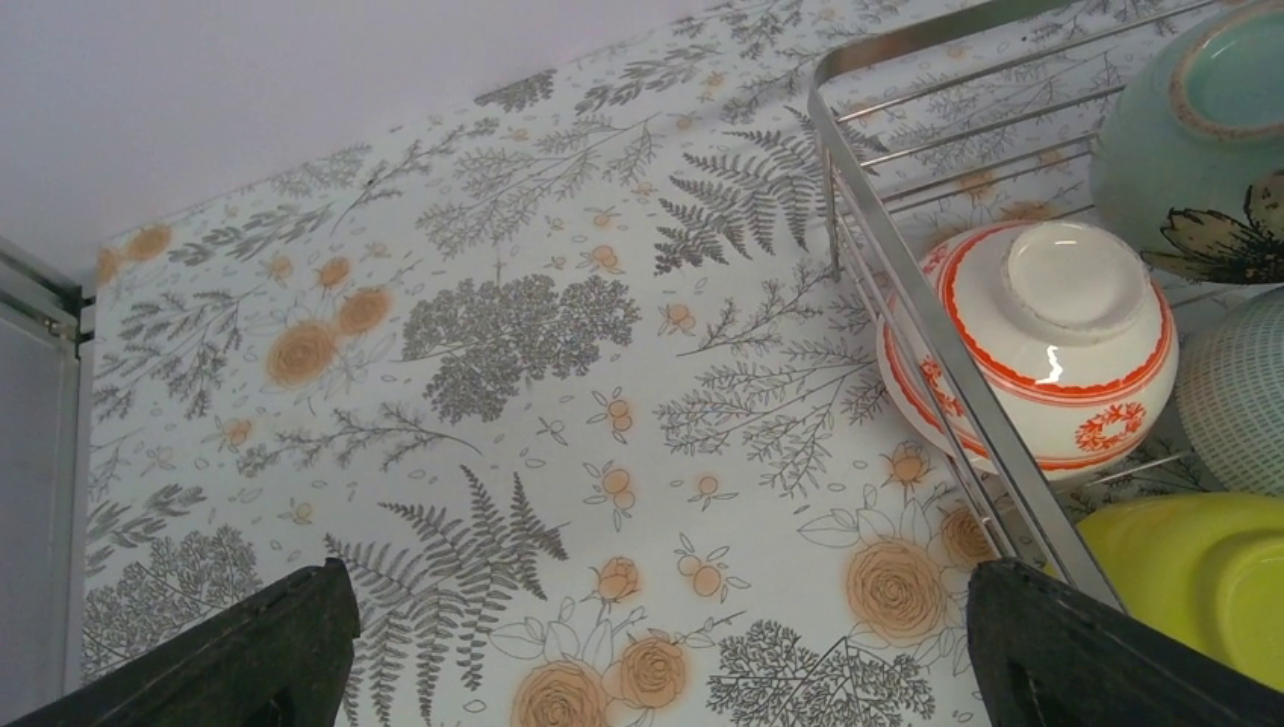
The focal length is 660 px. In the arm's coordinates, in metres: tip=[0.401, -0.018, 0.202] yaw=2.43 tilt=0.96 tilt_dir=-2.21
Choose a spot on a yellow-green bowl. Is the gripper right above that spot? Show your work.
Yellow-green bowl: pixel (1187, 549)
Going straight down, the gripper lands at: (713, 684)
Offset right in the picture ~ 0.149 m
Offset up in the picture ~ 0.031 m
Picture right, in the arm's axes = (cos(yaw), sin(yaw)) = (cos(2.43), sin(2.43)) = (-0.757, 0.653)
Picture up, in the arm's axes = (-sin(yaw), cos(yaw)) = (-0.653, -0.757)
Move = offset right * picture right + offset up * picture up = 0.149 * (-0.757, 0.653) + 0.031 * (-0.653, -0.757) = (-0.133, 0.074) m
Target = tip + move = (0.401, -0.018) + (-0.133, 0.074) = (0.268, 0.056) m
Length of the move = sqrt((-0.133)**2 + 0.074**2) = 0.152 m
Lined up (within 0.02 m)? 0.152 >= 0.02, so no
